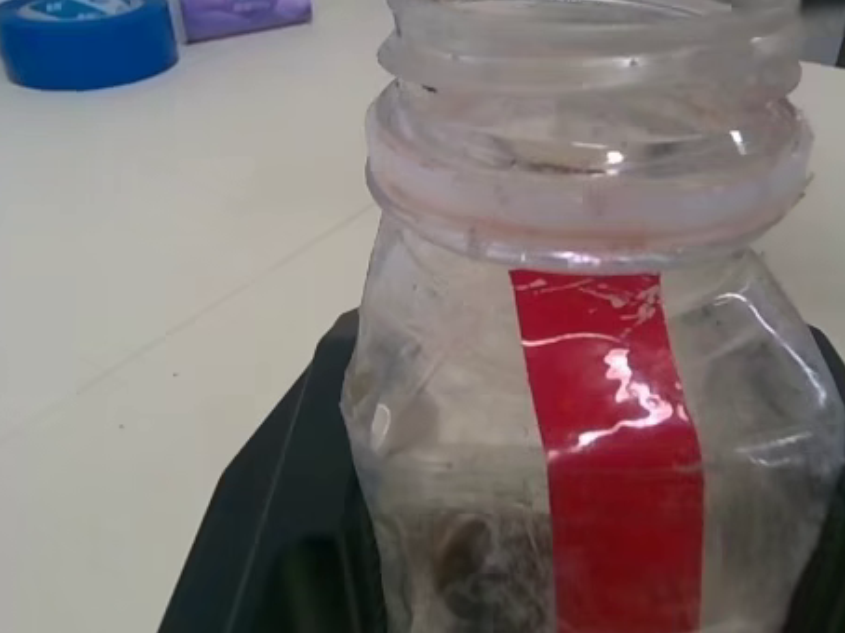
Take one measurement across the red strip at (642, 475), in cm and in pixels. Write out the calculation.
Actual size ~ 1.2 cm
Opposite edges: (547, 487), (700, 468)
Apparent size = sqrt((700 - 547)**2 + (487 - 468)**2) = 154 px
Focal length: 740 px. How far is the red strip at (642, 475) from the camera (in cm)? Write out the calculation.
Distance = focal length * actual size / apparent size = 740 * 1.2 / 154 = 5.8 cm
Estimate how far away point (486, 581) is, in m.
0.06
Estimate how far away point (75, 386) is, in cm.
25.7
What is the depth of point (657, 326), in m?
0.06
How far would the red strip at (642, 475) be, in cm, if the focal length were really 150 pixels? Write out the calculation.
Distance = focal length * actual size / apparent size = 150 * 1.2 / 154 = 1.2 cm
